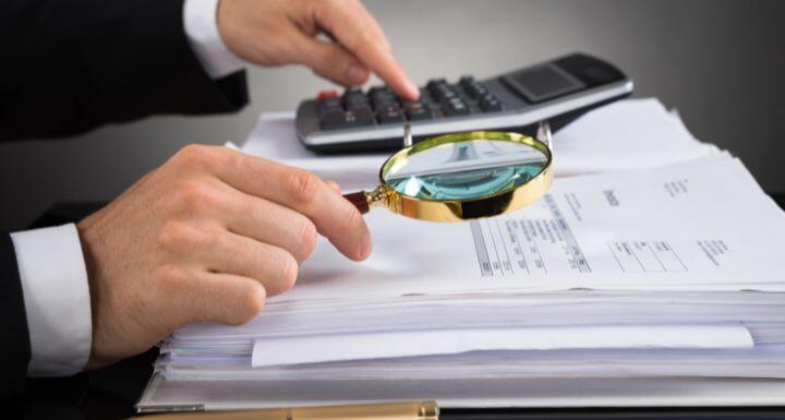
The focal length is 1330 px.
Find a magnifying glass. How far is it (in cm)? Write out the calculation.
Position in the image: (462, 176)
Opposite edges: (345, 195), (552, 160)
Apparent size = sqrt((552 - 345)^2 + (195 - 160)^2) = 210 px
Real size ≈ 11.6 cm
Depth = focal length * real size / apparent size = 1330 * 11.6 / 210 = 73.5 cm
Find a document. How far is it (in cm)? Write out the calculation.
Position in the image: (578, 239)
Opposite edges: (273, 300), (783, 222)
Apparent size = sqrt((783 - 273)^2 + (300 - 222)^2) = 516 px
Real size ≈ 28.7 cm
Depth = focal length * real size / apparent size = 1330 * 28.7 / 516 = 74.0 cm
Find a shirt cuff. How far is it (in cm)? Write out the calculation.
Position in the image: (55, 299)
Opposite edges: (47, 228), (63, 375)
Apparent size = sqrt((63 - 47)^2 + (375 - 228)^2) = 148 px
Real size ≈ 8.0 cm
Depth = focal length * real size / apparent size = 1330 * 8.0 / 148 = 71.9 cm
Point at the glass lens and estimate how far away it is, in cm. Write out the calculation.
Position in the image: (466, 169)
Opposite edges: (385, 180), (546, 160)
Apparent size = sqrt((546 - 385)^2 + (180 - 160)^2) = 162 px
Real size ≈ 9.1 cm
Depth = focal length * real size / apparent size = 1330 * 9.1 / 162 = 74.7 cm
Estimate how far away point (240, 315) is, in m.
0.682
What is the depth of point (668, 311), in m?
0.675
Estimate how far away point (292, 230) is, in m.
0.710
